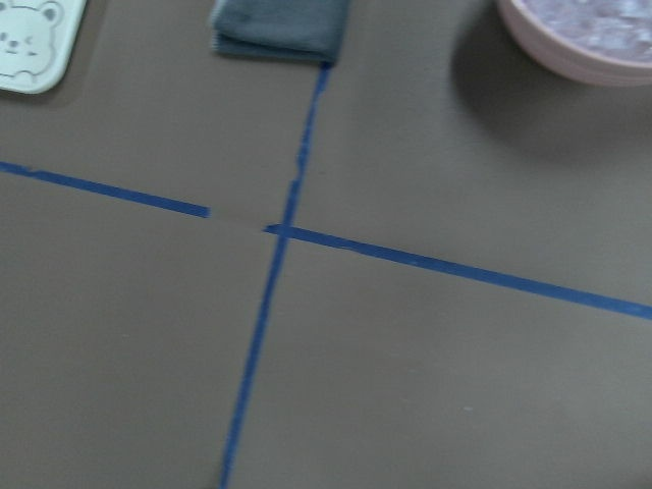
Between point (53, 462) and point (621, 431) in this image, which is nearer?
point (621, 431)

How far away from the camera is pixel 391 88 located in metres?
0.42

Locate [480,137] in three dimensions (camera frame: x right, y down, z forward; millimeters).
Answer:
(129, -90, 398)

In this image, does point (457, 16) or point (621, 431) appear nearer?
point (621, 431)

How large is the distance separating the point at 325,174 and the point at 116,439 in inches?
11.52

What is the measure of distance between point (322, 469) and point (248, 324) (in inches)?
5.16

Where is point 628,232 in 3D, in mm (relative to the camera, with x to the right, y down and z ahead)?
(236, -8, 369)

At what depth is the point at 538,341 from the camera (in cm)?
36.7

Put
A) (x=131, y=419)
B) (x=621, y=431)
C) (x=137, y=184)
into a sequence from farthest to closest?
1. (x=137, y=184)
2. (x=131, y=419)
3. (x=621, y=431)

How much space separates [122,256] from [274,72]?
0.22 metres

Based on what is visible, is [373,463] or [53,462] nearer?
[373,463]

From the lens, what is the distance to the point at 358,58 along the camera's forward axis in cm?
42.6

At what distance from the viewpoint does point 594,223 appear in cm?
37.3

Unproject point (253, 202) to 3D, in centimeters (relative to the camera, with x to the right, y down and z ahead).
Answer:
(-6.6, -3.6, 42.0)

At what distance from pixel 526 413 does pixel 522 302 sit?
85mm

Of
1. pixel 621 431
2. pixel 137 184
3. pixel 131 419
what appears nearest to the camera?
pixel 621 431

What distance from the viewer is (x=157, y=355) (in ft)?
1.35

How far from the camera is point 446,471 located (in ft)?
1.19

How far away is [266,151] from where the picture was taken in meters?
0.43

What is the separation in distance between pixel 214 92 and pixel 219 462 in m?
0.33

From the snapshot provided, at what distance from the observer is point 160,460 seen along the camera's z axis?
0.40 m

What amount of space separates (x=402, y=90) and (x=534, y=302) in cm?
21.0

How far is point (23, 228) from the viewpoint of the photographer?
45.3cm
